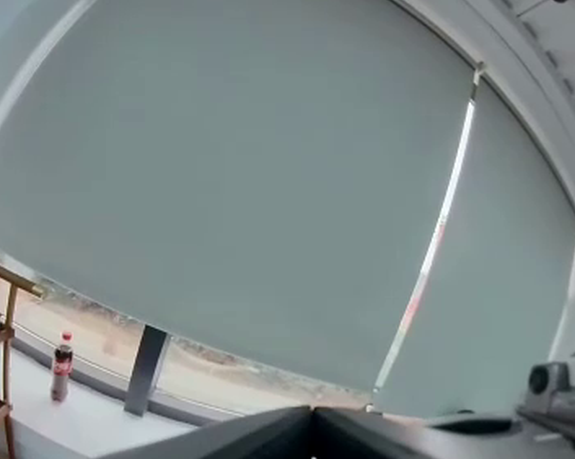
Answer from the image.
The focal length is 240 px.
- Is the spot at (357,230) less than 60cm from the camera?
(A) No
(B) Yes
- (A)
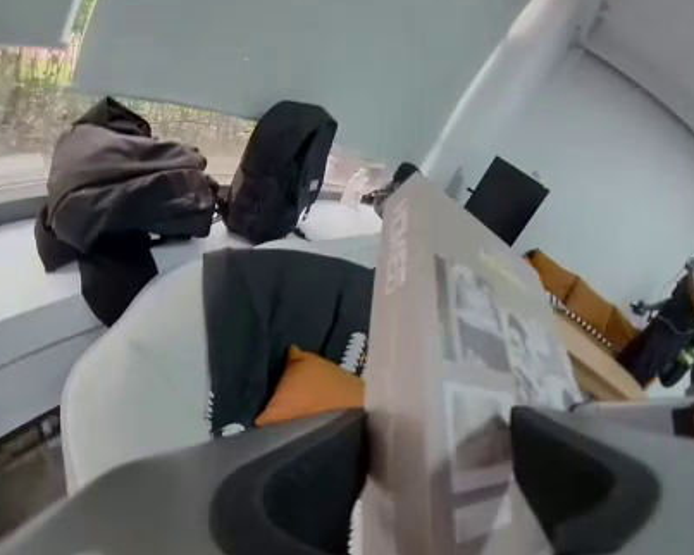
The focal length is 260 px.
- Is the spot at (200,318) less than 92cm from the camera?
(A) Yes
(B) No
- (A)
